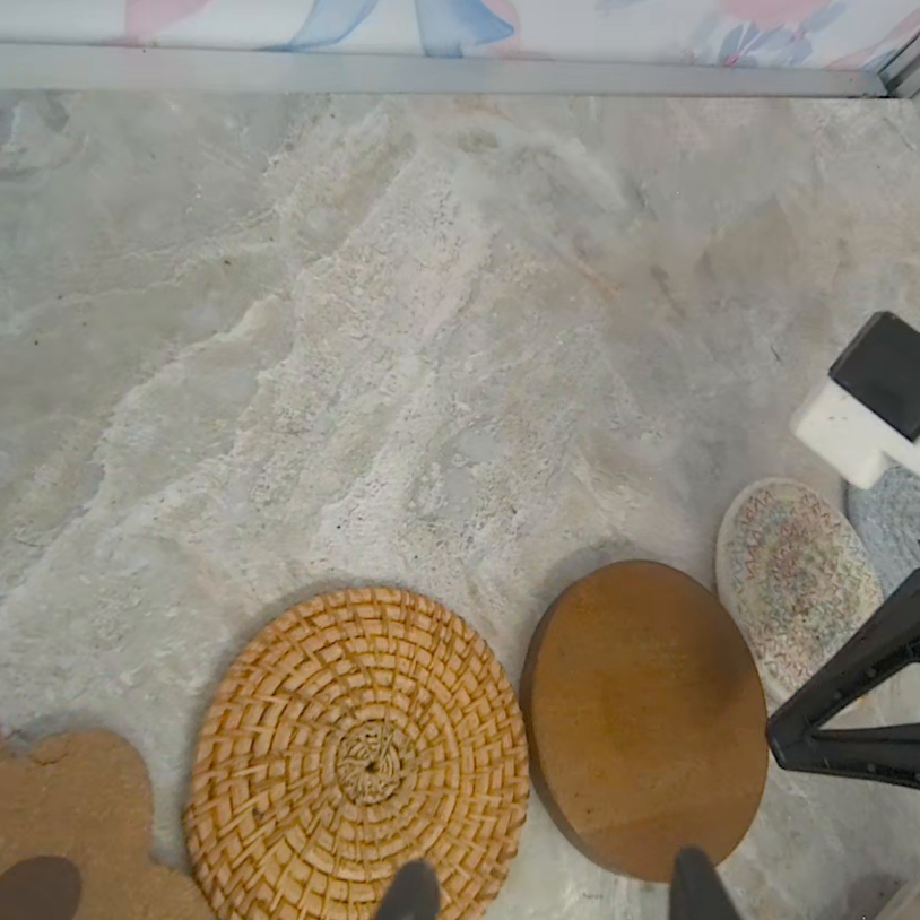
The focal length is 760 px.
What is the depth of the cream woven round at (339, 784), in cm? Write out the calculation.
Actual size ≈ 10.5 cm
Edge pixels: (185, 828), (524, 733)
Size in the image = √((524 − 185)² + (828 − 733)²) = 352 px
Depth = focal length × actual size / size in the image = 760 × 10.5 / 352 = 22.7 cm
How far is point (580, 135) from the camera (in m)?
0.393
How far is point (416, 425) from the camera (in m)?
0.288
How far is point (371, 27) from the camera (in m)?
0.353
